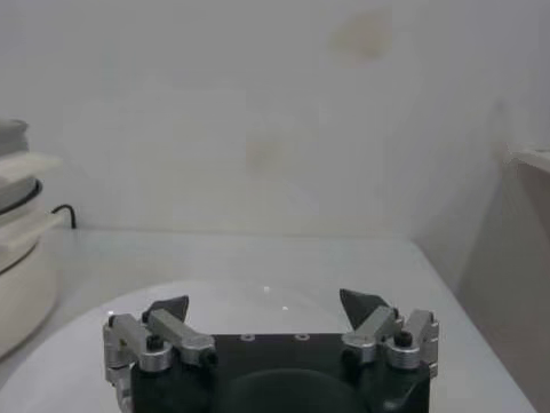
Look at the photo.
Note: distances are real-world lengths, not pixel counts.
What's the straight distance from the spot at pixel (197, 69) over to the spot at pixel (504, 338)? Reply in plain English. approx 71.7cm
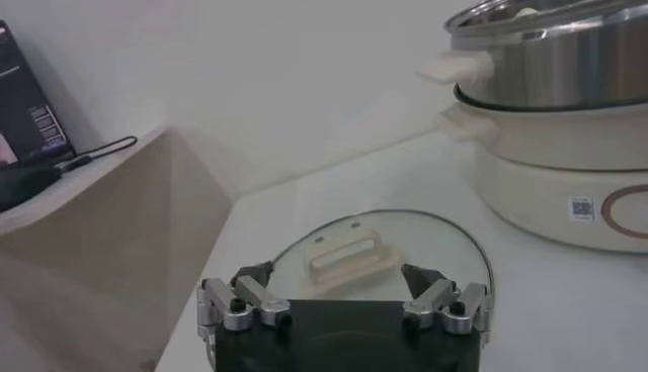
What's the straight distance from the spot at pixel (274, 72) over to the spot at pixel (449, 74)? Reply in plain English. approx 39.5cm
